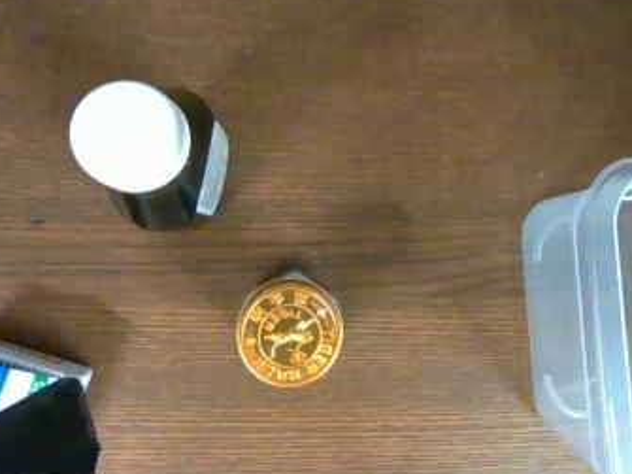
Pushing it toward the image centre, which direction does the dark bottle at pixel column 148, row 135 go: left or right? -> Right.
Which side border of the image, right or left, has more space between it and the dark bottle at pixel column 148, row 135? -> Right.
